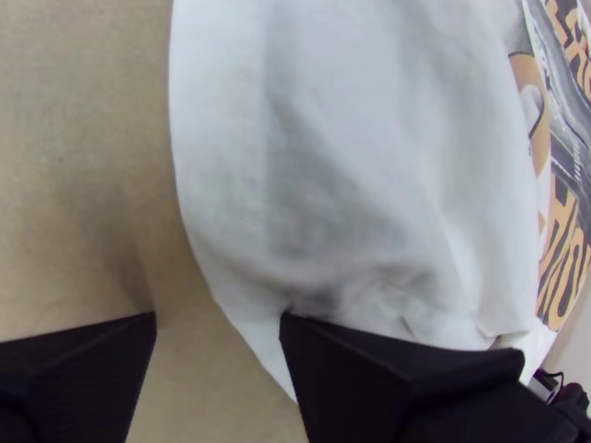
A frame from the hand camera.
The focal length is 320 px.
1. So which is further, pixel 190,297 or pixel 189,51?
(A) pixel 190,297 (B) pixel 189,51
(A)
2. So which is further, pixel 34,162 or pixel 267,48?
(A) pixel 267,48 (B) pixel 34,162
(A)
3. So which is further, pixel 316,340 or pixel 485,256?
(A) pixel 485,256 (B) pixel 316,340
(A)
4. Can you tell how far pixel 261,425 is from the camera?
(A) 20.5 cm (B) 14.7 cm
(B)
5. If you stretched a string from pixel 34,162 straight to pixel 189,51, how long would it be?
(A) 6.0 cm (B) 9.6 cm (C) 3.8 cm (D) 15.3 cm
(A)
